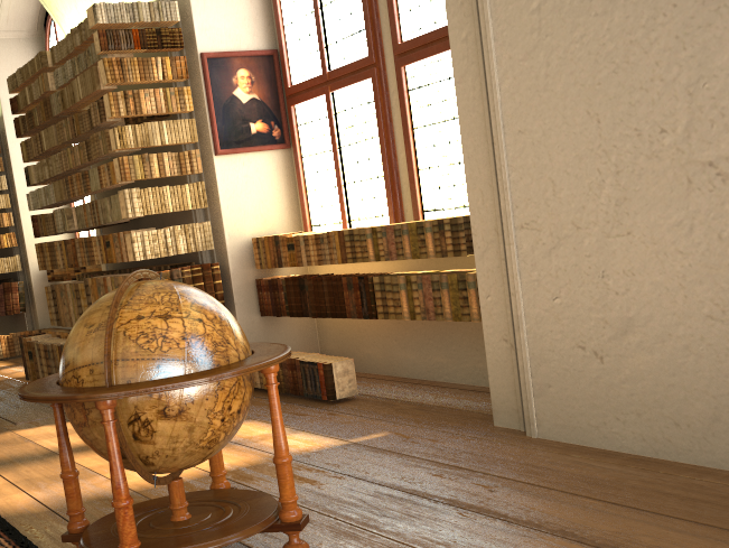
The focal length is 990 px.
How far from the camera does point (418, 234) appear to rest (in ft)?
25.3

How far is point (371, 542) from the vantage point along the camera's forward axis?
469 cm

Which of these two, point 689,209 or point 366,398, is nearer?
point 689,209

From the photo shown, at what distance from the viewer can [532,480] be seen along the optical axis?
213 inches

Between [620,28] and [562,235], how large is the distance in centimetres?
120

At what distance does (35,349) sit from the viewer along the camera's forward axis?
11911 millimetres

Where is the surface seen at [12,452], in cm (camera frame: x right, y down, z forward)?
(-294, 148, 804)

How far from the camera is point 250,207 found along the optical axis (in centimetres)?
1013

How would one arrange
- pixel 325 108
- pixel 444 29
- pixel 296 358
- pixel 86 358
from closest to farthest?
pixel 86 358
pixel 444 29
pixel 296 358
pixel 325 108

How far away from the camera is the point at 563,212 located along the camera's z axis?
5.90m

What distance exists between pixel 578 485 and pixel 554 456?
0.63 meters

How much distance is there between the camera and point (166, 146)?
10635mm

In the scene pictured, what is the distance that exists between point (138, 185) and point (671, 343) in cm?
758

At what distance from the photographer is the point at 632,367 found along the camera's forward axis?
5.62 meters

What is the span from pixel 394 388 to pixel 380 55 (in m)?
2.90

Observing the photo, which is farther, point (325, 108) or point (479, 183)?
point (325, 108)

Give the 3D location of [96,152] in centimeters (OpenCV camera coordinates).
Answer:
(-267, -120, 986)

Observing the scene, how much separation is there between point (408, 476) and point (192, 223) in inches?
209

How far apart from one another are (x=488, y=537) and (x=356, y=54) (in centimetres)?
563

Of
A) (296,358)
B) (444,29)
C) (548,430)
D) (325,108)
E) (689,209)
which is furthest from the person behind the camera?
(325,108)

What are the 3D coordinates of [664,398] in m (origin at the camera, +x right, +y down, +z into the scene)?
(1.62, 0.68, 5.46)

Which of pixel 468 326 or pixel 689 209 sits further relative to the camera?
pixel 468 326

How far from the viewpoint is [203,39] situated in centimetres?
989
